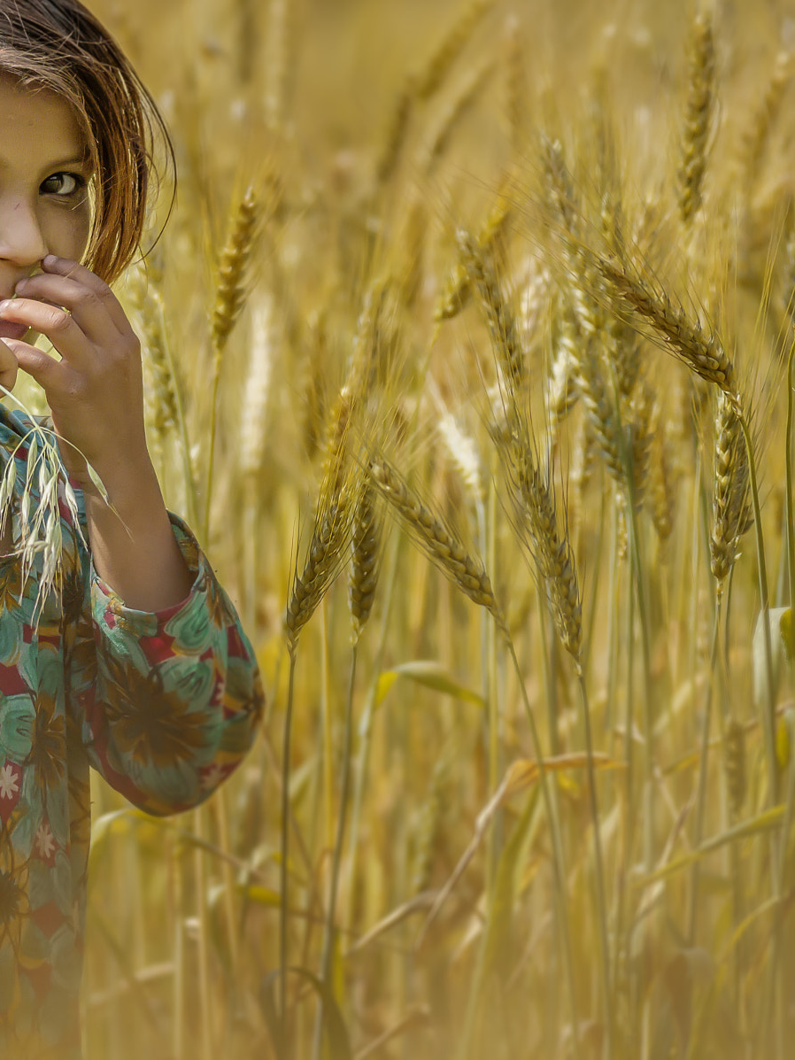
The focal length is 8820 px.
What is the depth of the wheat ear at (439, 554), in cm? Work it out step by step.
Edge pixels: (370, 466), (505, 620)
Real size ≈ 9.6 cm
Size in pixels = √((505 - 370)² + (620 - 466)²) = 205 px
Depth = focal length × real size / size in pixels = 8820 × 9.6 / 205 = 413.0 cm
